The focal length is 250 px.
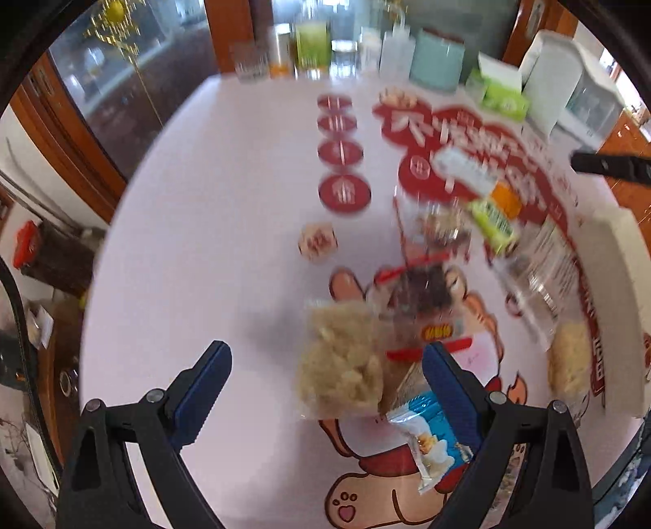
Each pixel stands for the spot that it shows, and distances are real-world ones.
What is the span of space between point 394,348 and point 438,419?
6.6cm

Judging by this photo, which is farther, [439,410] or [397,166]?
[397,166]

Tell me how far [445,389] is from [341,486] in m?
0.14

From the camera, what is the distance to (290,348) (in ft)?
0.63

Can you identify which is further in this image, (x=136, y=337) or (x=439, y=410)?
(x=136, y=337)

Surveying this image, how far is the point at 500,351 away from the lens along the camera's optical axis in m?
0.19

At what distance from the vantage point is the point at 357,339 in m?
0.17

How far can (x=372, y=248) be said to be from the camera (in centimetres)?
22.6

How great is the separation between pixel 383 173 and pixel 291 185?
10.4 cm

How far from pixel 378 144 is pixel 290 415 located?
12.31 inches

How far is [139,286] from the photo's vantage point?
211mm

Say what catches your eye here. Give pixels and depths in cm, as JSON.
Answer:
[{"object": "blue-and-white packet", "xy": [432, 440], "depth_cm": 13.1}]

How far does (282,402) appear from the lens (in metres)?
0.17

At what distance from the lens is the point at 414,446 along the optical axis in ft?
0.45

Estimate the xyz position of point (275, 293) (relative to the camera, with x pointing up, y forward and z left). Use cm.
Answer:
(-1.5, 20.9, 4.1)

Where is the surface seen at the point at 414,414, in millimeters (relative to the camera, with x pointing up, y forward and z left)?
(-94, 143, -61)

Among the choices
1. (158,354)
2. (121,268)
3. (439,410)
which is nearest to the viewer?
(439,410)

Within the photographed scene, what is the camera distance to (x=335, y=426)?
0.552 ft
